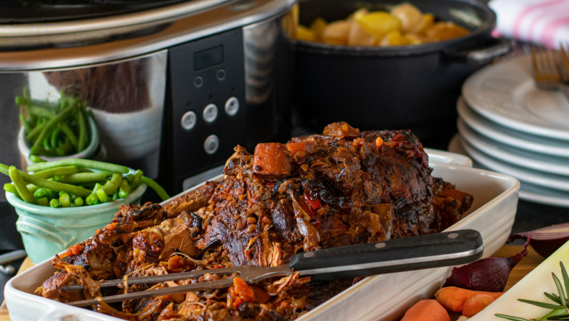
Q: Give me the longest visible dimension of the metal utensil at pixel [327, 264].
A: End to end, the metal utensil at pixel [327, 264] spans about 0.262 m.
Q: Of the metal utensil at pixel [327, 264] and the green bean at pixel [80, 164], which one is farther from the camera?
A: Of the pair the green bean at pixel [80, 164] and the metal utensil at pixel [327, 264], the one farther out is the green bean.
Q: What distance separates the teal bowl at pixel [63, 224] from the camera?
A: In camera coordinates, the teal bowl at pixel [63, 224] has a depth of 0.653 m.
